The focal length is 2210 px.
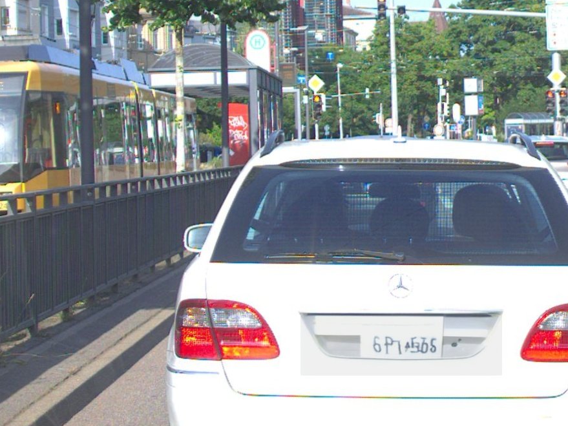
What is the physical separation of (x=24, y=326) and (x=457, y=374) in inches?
255

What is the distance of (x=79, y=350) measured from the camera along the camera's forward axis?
46.1 ft

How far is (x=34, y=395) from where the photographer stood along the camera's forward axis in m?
11.7

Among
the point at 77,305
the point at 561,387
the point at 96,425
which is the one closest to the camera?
the point at 561,387

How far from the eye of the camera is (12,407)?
11091mm

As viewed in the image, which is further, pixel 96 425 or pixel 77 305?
pixel 77 305

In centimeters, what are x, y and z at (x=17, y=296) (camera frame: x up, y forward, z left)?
(-49, 1333, 159)

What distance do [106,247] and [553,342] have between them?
10.0 metres

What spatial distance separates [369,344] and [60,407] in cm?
384

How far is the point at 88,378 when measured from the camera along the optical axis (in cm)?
1250

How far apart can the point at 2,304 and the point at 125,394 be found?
88 centimetres

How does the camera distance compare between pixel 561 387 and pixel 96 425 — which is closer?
pixel 561 387

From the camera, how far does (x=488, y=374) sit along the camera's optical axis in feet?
25.0

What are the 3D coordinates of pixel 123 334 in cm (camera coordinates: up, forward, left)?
(-82, 1515, 109)

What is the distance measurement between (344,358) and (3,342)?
5544 millimetres

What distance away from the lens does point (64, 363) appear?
13.3 m

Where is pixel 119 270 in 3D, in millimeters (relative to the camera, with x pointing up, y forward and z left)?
(-460, 18001, 1325)

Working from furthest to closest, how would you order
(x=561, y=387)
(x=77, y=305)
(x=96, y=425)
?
(x=77, y=305)
(x=96, y=425)
(x=561, y=387)

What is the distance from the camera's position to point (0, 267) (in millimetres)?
12886

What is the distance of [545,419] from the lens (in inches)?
297

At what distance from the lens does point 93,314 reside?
16328 mm

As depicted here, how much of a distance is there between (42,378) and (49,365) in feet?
2.30
